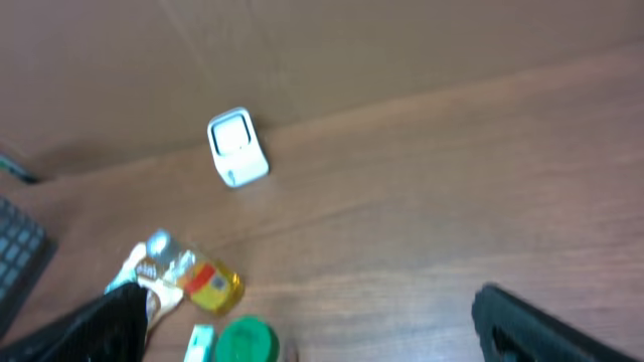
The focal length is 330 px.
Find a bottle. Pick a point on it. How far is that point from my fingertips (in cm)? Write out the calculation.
Where the fingertips would meet: pixel (318, 299), depth ≈ 9.5 cm
Bottle: pixel (211, 285), depth ≈ 42.1 cm
Ahead = object depth - fingertip depth = 42.1 - 9.5 = 32.6 cm
Right of the fingertips ≈ -13.9 cm
Down from the fingertips ≈ 10.2 cm
Distance = sqrt(ahead^2 + right^2 + down^2) = sqrt(32.6^2 + (-13.9)^2 + 10.2^2) = 36.9 cm
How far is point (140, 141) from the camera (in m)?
0.801
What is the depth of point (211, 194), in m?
0.649
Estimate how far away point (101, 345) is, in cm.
7.6
